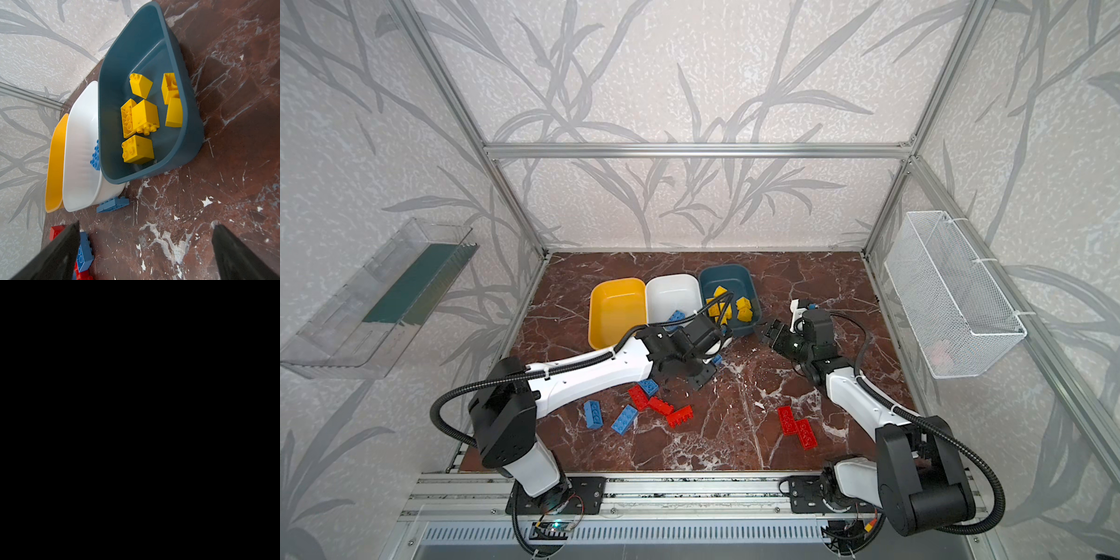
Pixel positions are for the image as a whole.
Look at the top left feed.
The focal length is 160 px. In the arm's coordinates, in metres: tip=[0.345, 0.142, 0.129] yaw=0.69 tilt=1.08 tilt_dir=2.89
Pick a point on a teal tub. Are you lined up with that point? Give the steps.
Teal tub: at (144, 48)
Where the gripper would land if it went straight down: (223, 215)
Gap right in the picture ~ -0.091 m
Gap up in the picture ~ 0.272 m
Picture right, in the arm's axes = (cos(yaw), sin(yaw)) = (cos(0.69), sin(0.69)) = (0.771, 0.637)
Picture up, in the arm's axes = (-sin(yaw), cos(yaw)) = (-0.637, 0.771)
Move = gap right * picture right + gap up * picture up = -0.091 * (0.771, 0.637) + 0.272 * (-0.637, 0.771) = (-0.243, 0.152) m
Goal = tip + move = (0.345, 0.142) + (-0.243, 0.152) = (0.102, 0.294) m
Distance to move = sqrt((-0.243)**2 + 0.152**2) = 0.287 m
Lined up (within 0.02 m)? 0.287 >= 0.02, so no
